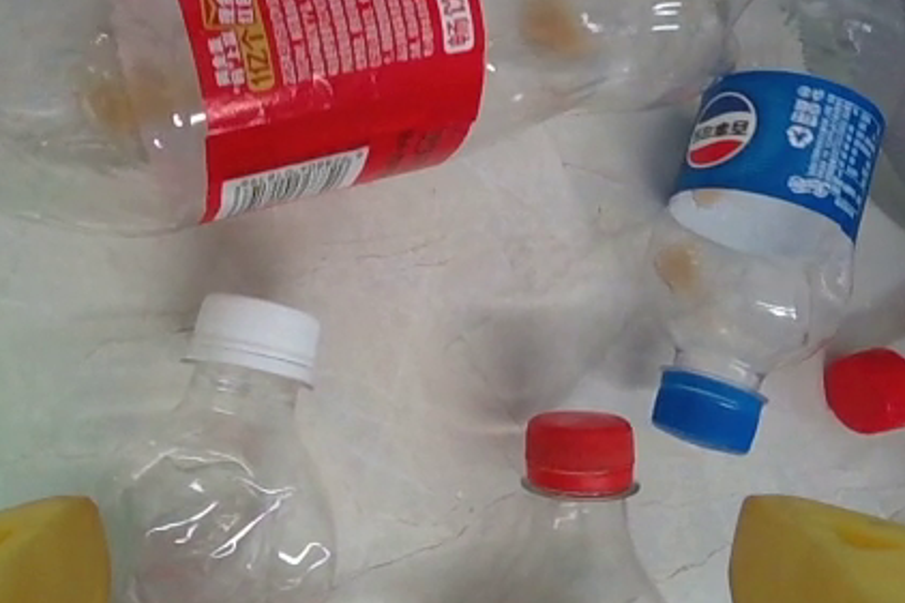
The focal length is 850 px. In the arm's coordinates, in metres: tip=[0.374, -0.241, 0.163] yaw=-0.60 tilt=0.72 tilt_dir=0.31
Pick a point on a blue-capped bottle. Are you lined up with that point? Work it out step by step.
Blue-capped bottle: pixel (755, 232)
Going straight down, the gripper lands at: (162, 412)
Error right in the image ≈ 0.167 m
Error up in the image ≈ 0.046 m
Image right, in the arm's axes = (cos(yaw), sin(yaw)) = (cos(-0.60), sin(-0.60)) = (0.825, -0.565)
Image up, in the arm's axes = (-sin(yaw), cos(yaw)) = (0.565, 0.825)
Move = error right × image right + error up × image up = 0.167 × (0.825, -0.565) + 0.046 × (0.565, 0.825) = (0.164, -0.056) m
Target = tip + move = (0.374, -0.241) + (0.164, -0.056) = (0.538, -0.297) m
Length of the move = √(0.164² + (-0.056)²) = 0.173 m
Lined up (within 0.02 m)? 0.173 ≥ 0.02, so no
